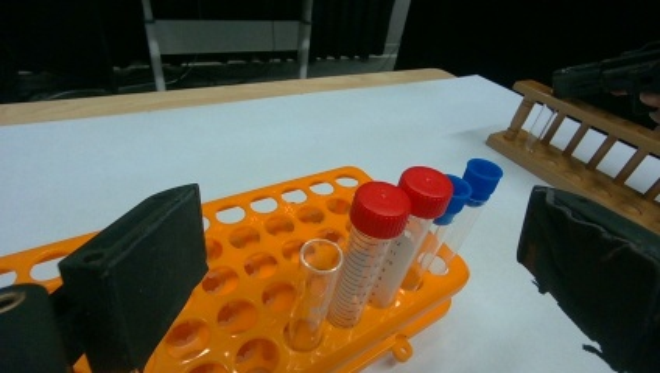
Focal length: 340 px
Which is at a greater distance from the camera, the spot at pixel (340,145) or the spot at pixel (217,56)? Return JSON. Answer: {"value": "spot at pixel (217,56)"}
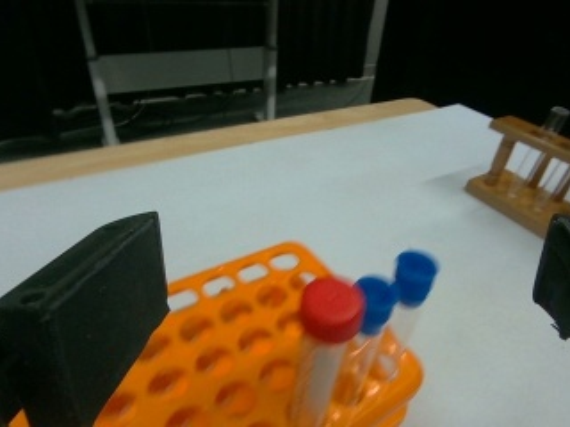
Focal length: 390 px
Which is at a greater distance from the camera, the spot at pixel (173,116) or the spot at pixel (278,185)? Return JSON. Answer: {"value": "spot at pixel (173,116)"}
